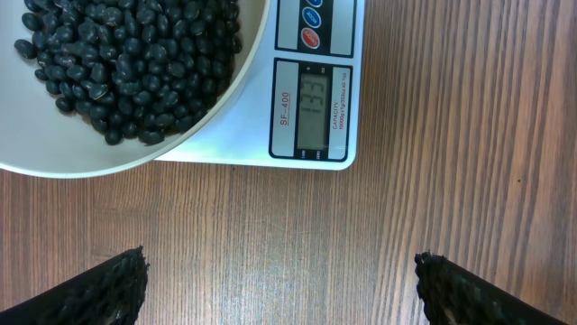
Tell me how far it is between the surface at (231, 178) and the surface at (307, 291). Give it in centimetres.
10.5 cm
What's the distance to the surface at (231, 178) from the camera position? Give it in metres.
0.220 m
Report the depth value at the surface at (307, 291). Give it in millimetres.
225 mm
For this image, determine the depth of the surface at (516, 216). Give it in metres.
0.228 m
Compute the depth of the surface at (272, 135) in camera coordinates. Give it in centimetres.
19.9 cm
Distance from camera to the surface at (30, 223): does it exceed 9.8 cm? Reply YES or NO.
YES
